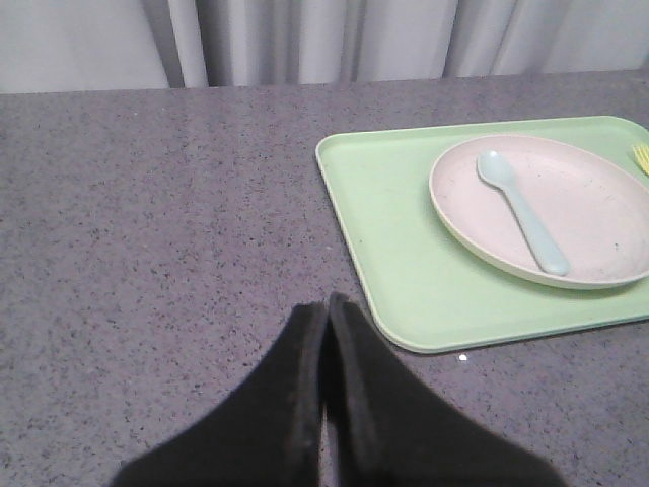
Give the 3D distance separating the surface at x=149, y=114 and the surface at x=504, y=65. -> 460mm
what depth is the surface at x=230, y=415 at -> 71mm
What depth does the camera see the surface at x=237, y=186 at? -> 462mm
Give me the range from the camera to the surface at x=504, y=65. -> 673mm
Is the surface at x=48, y=204 less than 670mm out from the lens? -> yep
Estimate the real-world distance between the surface at x=510, y=122 and the surface at x=78, y=386. -> 484mm
Estimate the camera's range to the surface at x=149, y=114. -> 547mm
